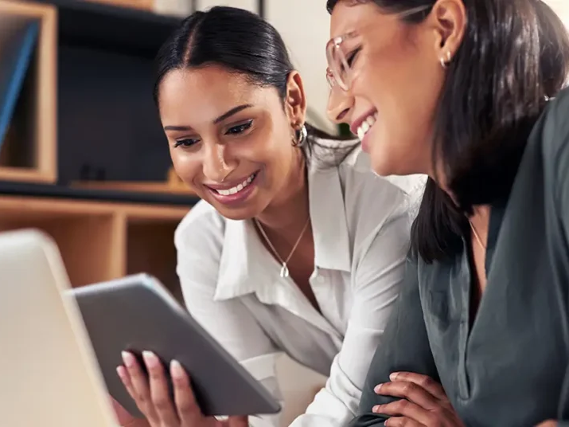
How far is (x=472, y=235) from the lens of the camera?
0.91m

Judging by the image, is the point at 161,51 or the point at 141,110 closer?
the point at 161,51

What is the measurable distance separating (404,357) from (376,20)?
45 cm

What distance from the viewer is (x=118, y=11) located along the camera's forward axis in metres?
1.74

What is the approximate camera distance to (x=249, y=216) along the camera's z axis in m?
1.14

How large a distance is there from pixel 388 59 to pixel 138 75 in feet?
4.38

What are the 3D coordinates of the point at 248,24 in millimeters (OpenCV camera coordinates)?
(-55, -293, 1130)

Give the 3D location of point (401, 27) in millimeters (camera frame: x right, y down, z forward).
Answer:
(132, -210, 820)

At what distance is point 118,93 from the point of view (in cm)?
201

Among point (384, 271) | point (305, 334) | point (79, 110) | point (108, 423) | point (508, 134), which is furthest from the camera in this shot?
point (79, 110)

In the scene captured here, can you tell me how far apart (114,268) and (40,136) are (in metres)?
0.33

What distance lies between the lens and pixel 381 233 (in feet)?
3.69

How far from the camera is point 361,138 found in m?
0.93

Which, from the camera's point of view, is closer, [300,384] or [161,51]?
[161,51]

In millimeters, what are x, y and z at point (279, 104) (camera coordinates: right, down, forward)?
(-7, -170, 1138)

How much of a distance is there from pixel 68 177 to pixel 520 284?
143 centimetres

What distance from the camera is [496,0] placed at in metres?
0.79

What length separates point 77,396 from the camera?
19.0 inches

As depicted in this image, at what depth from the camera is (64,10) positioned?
5.59 feet

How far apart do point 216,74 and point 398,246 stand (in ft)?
1.24

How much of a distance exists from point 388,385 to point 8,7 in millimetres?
1173

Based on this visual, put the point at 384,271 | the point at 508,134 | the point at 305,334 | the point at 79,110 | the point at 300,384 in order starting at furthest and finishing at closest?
the point at 79,110 → the point at 300,384 → the point at 305,334 → the point at 384,271 → the point at 508,134

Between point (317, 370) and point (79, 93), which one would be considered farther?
point (79, 93)
